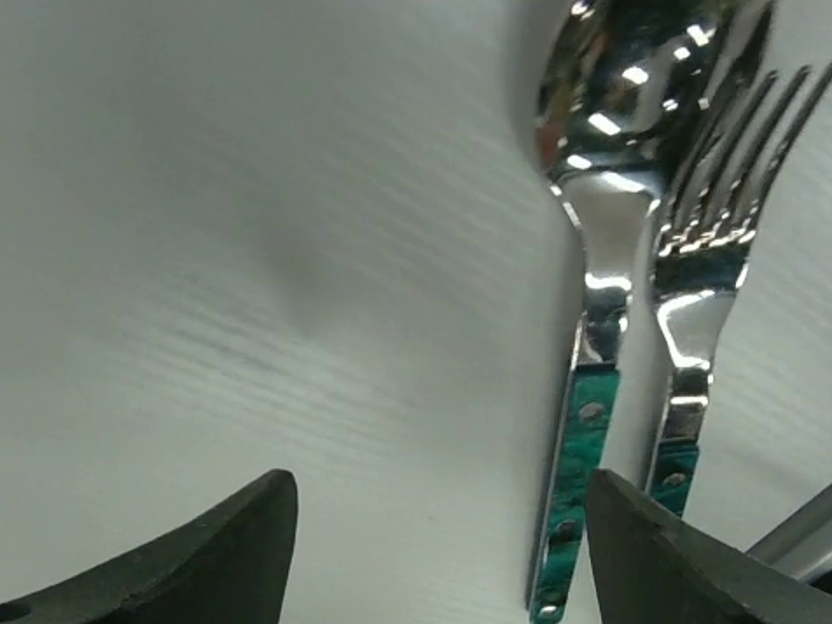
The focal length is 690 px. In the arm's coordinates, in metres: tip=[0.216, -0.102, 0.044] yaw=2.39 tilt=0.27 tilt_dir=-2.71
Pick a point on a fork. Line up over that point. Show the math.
Fork: at (710, 226)
Spot straight below the gripper: (427, 391)
Error right in the image: about 0.062 m
Error up in the image: about 0.046 m
Image right, in the arm's axes = (cos(yaw), sin(yaw)) = (cos(2.39), sin(2.39)) = (-0.731, 0.683)
Image up, in the arm's axes = (-sin(yaw), cos(yaw)) = (-0.683, -0.731)
Move = error right * image right + error up * image up = 0.062 * (-0.731, 0.683) + 0.046 * (-0.683, -0.731) = (-0.077, 0.009) m
Goal = tip + move = (0.216, -0.102) + (-0.077, 0.009) = (0.139, -0.093) m
Length of the move = sqrt((-0.077)^2 + 0.009^2) = 0.078 m
Lined up before the move (within 0.02 m)? 0.078 >= 0.02, so no
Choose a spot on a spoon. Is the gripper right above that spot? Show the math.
Spoon: at (659, 46)
Spot straight below the gripper: (427, 391)
Error right in the image: about 0.041 m
Error up in the image: about 0.084 m
Image right, in the arm's axes = (cos(yaw), sin(yaw)) = (cos(2.39), sin(2.39)) = (-0.731, 0.683)
Image up, in the arm's axes = (-sin(yaw), cos(yaw)) = (-0.683, -0.731)
Move = error right * image right + error up * image up = 0.041 * (-0.731, 0.683) + 0.084 * (-0.683, -0.731) = (-0.087, -0.033) m
Goal = tip + move = (0.216, -0.102) + (-0.087, -0.033) = (0.129, -0.135) m
Length of the move = sqrt((-0.087)^2 + (-0.033)^2) = 0.093 m
Lined up (within 0.02 m)? 0.093 >= 0.02, so no
